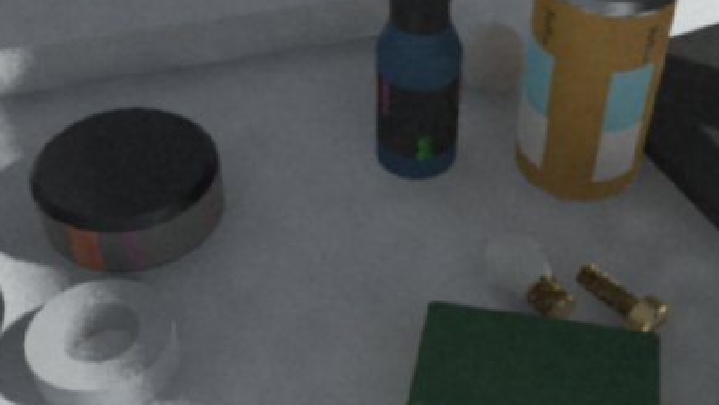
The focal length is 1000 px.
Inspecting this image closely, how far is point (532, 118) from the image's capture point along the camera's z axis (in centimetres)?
48.9

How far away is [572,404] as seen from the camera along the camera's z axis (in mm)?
391

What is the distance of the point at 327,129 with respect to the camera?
553 millimetres

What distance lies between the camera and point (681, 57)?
58.2 centimetres

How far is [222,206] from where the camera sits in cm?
50.0

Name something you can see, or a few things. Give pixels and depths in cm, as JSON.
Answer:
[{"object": "can", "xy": [592, 64], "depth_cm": 44.5}, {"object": "ball", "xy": [492, 55], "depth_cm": 54.7}, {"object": "bolt", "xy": [623, 302], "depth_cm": 44.3}]

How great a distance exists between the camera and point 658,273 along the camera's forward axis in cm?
47.5

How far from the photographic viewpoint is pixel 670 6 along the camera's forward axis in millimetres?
433
